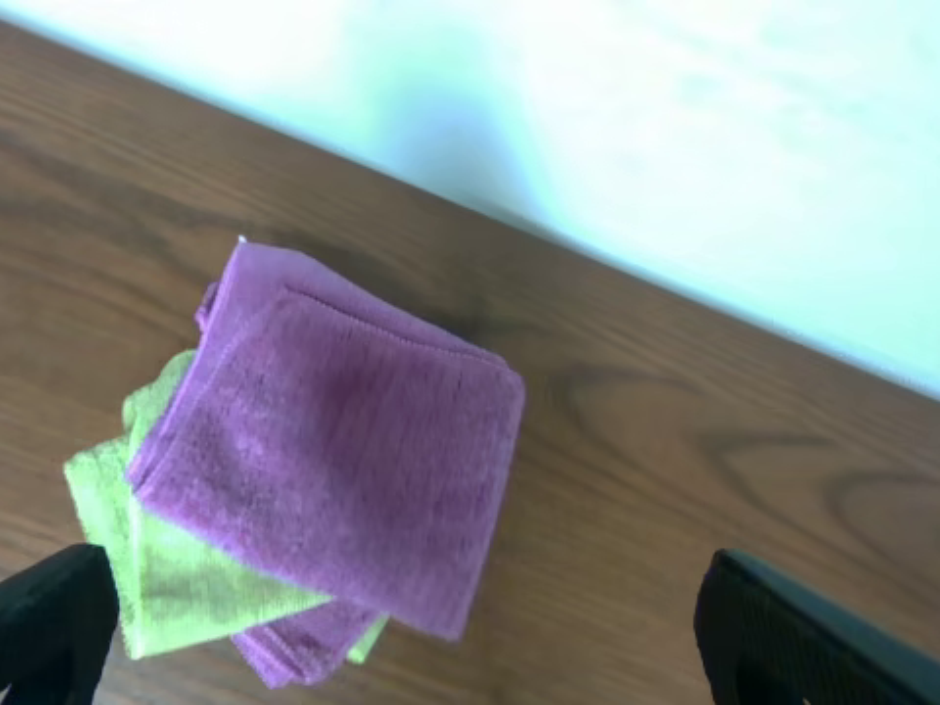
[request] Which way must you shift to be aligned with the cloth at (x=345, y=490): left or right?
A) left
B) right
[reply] A) left
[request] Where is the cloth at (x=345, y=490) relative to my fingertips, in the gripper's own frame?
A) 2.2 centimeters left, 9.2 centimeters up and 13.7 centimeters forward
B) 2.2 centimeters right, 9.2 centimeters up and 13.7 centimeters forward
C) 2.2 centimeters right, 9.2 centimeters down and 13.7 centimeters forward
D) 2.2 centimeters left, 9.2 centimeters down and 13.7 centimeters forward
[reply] D) 2.2 centimeters left, 9.2 centimeters down and 13.7 centimeters forward
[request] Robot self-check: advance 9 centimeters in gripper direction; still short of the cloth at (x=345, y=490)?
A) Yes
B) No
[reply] A) Yes
